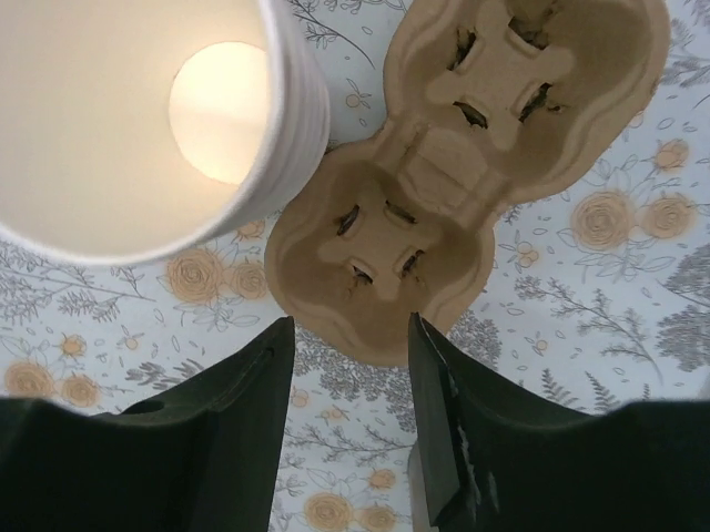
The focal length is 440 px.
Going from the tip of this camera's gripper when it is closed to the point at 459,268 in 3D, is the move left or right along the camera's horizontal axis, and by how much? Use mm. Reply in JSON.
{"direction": "right", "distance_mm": 55}

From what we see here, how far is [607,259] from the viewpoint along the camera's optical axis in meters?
0.290

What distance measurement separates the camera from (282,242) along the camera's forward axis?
0.223m

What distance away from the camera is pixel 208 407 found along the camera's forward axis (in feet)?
0.243

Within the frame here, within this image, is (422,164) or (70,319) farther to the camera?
(70,319)

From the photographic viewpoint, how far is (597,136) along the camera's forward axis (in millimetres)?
190

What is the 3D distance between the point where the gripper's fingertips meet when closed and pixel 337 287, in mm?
99

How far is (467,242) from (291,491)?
25.9cm

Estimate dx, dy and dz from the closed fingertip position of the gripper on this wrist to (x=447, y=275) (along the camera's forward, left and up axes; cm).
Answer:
(8.0, -5.0, 1.7)

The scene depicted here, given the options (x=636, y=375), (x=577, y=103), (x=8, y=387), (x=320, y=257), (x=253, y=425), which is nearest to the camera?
(x=253, y=425)

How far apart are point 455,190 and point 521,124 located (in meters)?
0.064

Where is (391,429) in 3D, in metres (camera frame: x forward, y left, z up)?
(0.332, -0.027, -0.121)

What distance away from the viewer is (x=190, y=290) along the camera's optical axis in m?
0.315

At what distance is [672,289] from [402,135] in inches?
8.82

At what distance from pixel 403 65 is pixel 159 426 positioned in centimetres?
18.5

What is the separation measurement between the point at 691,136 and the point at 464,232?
0.173 metres

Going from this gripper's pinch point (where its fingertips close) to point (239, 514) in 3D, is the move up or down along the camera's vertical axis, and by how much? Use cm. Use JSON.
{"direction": "down", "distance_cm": 2.5}

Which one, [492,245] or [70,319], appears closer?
[492,245]

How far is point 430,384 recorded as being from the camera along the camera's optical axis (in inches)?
4.05

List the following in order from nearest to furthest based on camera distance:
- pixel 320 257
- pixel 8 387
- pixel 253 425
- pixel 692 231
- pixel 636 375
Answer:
pixel 253 425
pixel 320 257
pixel 692 231
pixel 636 375
pixel 8 387

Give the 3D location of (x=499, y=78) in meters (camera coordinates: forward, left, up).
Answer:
(0.224, -0.075, 0.100)

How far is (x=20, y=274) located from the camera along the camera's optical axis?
0.321 meters

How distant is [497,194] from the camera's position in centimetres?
20.5

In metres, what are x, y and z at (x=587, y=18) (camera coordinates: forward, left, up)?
(0.191, -0.103, 0.112)

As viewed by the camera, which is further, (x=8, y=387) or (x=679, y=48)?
(x=8, y=387)

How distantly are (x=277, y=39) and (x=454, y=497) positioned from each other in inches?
3.74

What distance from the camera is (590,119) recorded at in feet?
0.624
